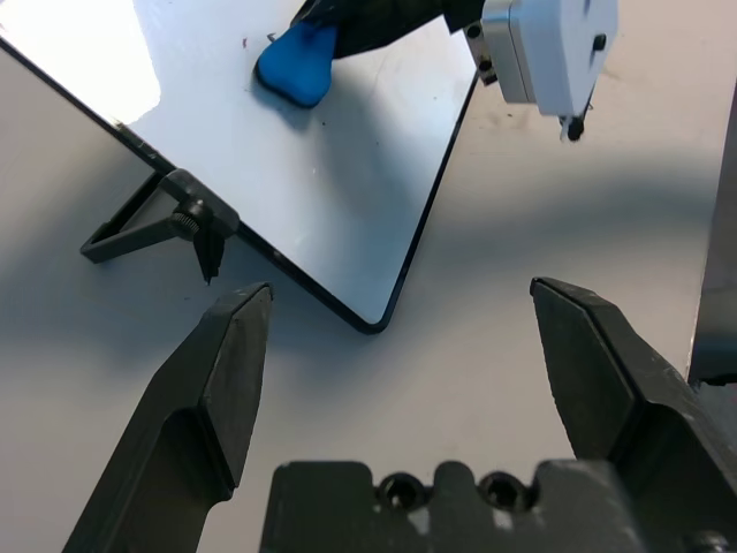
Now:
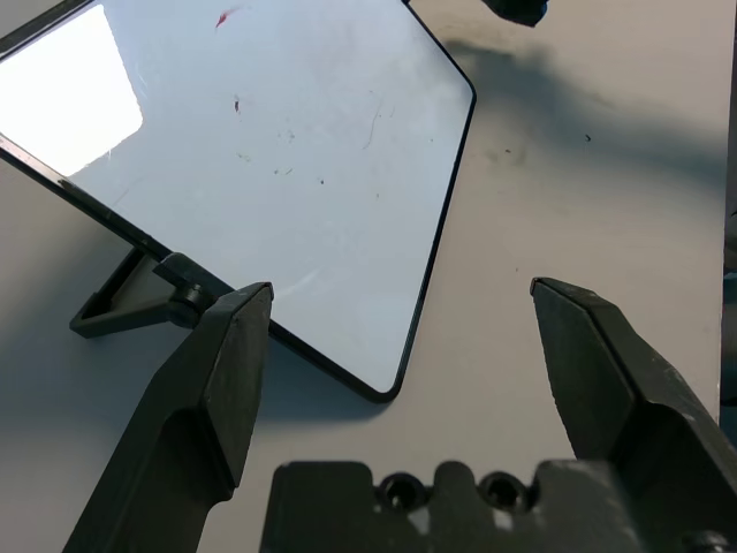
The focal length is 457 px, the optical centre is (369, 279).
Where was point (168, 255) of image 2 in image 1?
[173, 170]
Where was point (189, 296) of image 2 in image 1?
[191, 209]
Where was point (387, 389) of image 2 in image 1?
[376, 321]
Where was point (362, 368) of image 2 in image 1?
[352, 300]
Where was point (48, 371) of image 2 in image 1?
[58, 291]
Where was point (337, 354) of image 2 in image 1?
[330, 284]
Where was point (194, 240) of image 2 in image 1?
[199, 161]
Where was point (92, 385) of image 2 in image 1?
[98, 306]
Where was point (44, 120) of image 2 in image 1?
[63, 33]
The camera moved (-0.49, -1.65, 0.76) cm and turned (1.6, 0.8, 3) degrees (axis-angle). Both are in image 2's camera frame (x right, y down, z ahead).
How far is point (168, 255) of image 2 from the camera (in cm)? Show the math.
In image 1: (173, 170)
Lens distortion: small
Corrected for the turn = (173, 170) rotated by (-1.6, -0.8, -3) degrees = (161, 193)
Parallax in y = 193 - 255 = -62 px
Pixels from centre = 193 - 279 = -86 px
Depth = (focal length * move down - pixels from centre * move ahead) / parallax = (457 * (-1.65) - (-86) * 0.76) / (-62) = (-754.05 - (-65.36)) / (-62) = -688.69 / (-62) = 11.1 cm
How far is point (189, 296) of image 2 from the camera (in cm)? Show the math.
In image 1: (191, 209)
Lens distortion: small
Corrected for the turn = (191, 209) rotated by (-1.6, -0.8, -3) degrees = (181, 231)
Parallax in y = 231 - 296 = -65 px
Pixels from centre = 231 - 279 = -48 px
Depth = (focal length * move down - pixels from centre * move ahead) / parallax = (457 * (-1.65) - (-48) * 0.76) / (-65) = (-754.05 - (-36.48)) / (-65) = -717.57 / (-65) = 11.0 cm
